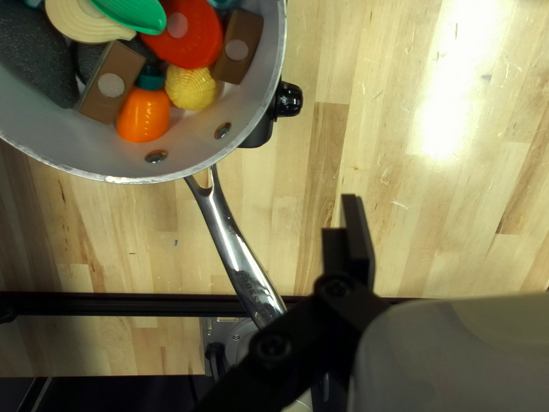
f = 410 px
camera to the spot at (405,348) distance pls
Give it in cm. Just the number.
6.8

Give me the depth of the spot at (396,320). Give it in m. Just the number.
0.074

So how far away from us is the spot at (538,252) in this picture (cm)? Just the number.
50.3

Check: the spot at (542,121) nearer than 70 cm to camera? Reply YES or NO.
YES

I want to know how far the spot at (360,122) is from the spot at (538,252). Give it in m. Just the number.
0.311

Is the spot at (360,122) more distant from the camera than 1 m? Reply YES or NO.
NO

